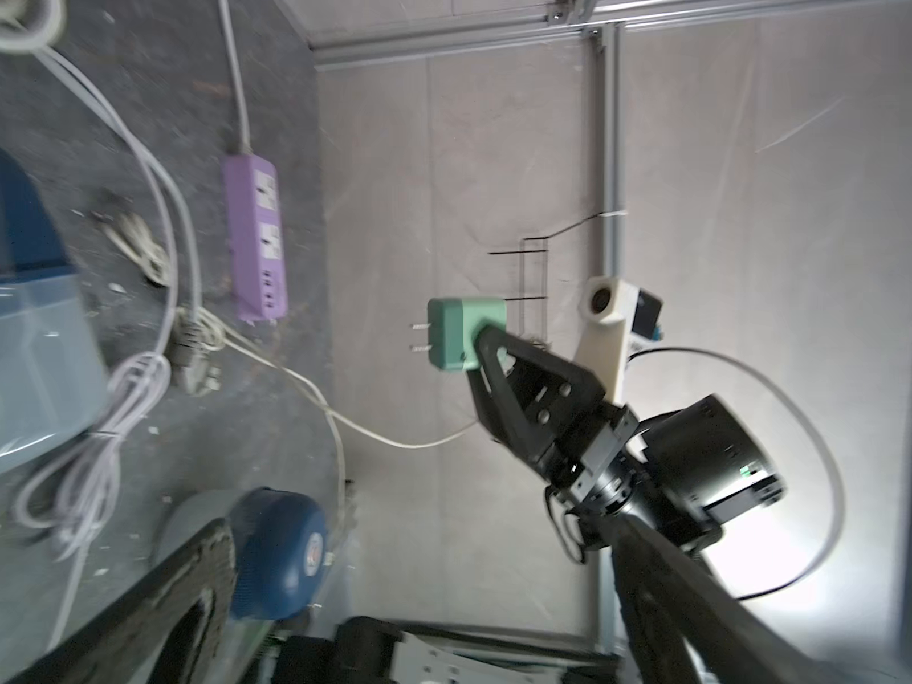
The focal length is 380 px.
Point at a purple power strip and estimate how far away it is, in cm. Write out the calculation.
Position in the image: (252, 195)
Opposite edges: (230, 240), (281, 235)
Span in the image = sqrt((281 - 230)**2 + (240 - 235)**2) = 51 px
True span ~ 5.1 cm
Distance = focal length * true span / span in the image = 380 * 5.1 / 51 = 38.0 cm
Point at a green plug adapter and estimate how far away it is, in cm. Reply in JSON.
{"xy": [457, 314], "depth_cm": 22.3}
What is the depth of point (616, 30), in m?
0.58
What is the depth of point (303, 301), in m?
0.55
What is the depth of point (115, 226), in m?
0.26
